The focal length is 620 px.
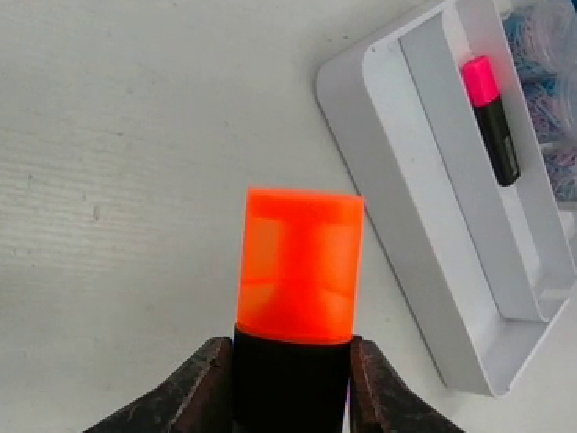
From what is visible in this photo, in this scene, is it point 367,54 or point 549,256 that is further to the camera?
point 549,256

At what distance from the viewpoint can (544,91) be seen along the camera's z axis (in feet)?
1.662

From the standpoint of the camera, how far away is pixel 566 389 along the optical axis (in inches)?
23.16

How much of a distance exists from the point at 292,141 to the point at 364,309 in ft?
0.399

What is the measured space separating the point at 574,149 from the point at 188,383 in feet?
1.644

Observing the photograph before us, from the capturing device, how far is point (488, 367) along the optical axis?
0.476 metres

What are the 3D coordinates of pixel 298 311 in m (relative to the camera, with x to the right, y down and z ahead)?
(0.002, 0.021, 0.132)

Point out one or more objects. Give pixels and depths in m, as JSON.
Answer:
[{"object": "pink marker", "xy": [491, 113], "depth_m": 0.492}]

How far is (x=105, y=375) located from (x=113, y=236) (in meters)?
0.068

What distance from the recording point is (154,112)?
12.74 inches

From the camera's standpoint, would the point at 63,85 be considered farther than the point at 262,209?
Yes

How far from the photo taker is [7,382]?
10.53 inches

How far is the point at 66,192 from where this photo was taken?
29.1 cm

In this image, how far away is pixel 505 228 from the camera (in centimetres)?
46.6

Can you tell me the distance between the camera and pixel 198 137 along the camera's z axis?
1.113 ft

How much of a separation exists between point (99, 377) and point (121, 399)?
0.016 m

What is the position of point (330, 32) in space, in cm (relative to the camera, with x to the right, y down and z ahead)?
(2.7, -11.7, 40.7)

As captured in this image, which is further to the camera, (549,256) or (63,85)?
(549,256)
